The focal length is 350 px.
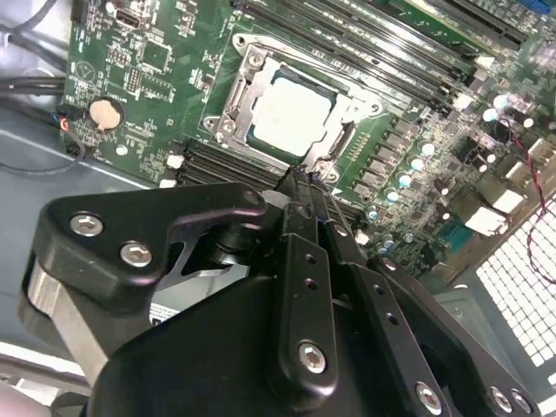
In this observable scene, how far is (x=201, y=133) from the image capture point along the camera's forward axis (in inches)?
9.34

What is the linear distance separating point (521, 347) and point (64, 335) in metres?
0.23

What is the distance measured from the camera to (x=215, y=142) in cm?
24.0

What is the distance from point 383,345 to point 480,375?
28mm

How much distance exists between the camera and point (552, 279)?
0.628 ft

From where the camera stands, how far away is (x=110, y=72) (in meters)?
0.22

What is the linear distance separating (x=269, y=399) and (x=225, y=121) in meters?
0.19

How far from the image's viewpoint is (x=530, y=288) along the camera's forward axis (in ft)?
0.66

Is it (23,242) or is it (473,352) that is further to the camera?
(23,242)

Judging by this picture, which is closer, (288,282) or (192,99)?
(288,282)

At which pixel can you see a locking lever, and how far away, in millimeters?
[345,141], 229 millimeters

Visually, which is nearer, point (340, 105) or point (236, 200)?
point (236, 200)

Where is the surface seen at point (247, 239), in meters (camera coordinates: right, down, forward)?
(-0.009, 0.010, 0.110)

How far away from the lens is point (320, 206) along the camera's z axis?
0.453 feet

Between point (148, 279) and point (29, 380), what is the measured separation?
11.9cm

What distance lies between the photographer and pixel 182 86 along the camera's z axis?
0.725 feet

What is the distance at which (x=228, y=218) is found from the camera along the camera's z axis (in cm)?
10.1

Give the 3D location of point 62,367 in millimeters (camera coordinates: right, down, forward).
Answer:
(-85, 64, 136)
